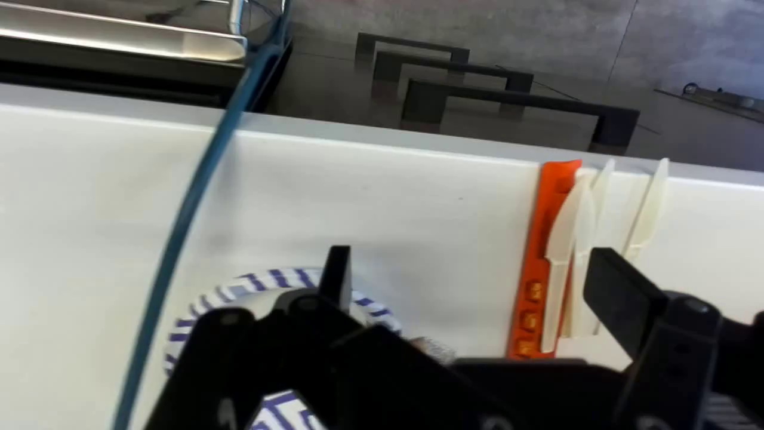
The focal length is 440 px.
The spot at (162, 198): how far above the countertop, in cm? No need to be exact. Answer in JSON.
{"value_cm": 0}
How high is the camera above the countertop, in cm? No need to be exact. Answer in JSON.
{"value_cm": 25}
